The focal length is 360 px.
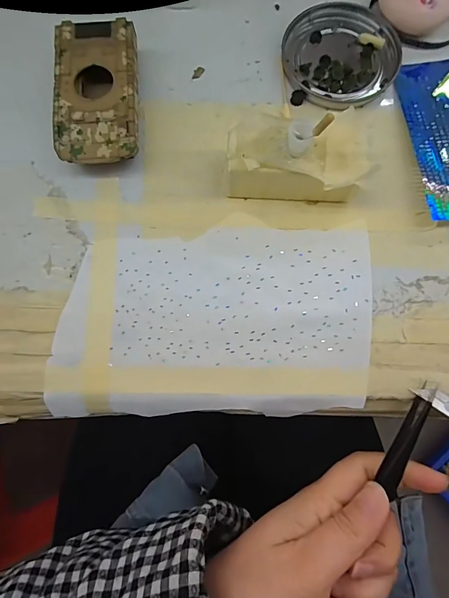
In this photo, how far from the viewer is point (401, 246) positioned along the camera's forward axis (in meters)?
0.22

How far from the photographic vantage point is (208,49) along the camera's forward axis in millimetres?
255

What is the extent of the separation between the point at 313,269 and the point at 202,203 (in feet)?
0.27

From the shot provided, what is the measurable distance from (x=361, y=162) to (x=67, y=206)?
182 mm

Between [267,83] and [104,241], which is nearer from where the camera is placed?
[104,241]

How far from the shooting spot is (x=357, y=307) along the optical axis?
0.707 feet

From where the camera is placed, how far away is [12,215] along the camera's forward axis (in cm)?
23.2

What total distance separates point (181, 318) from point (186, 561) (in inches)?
4.84

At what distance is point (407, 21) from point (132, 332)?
27.6 centimetres

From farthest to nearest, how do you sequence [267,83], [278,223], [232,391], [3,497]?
[3,497], [267,83], [278,223], [232,391]

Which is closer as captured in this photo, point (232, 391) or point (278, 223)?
point (232, 391)

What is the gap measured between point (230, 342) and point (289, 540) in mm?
107

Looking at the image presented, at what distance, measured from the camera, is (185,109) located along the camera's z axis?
0.24 metres

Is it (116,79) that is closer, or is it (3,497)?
(116,79)

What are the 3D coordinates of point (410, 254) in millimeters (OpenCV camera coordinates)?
(115, -27, 222)

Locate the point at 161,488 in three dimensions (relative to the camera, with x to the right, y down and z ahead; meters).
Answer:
(-0.055, 0.167, 0.317)

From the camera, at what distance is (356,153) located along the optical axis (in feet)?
0.66

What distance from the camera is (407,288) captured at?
0.716 ft

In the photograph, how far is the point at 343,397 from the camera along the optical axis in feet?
0.68

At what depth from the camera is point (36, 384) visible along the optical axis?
205 mm

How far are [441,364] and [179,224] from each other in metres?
0.18

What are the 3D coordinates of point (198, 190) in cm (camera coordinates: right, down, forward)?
(-1.7, -7.0, 23.1)

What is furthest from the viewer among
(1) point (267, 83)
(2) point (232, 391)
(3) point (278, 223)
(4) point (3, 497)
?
(4) point (3, 497)
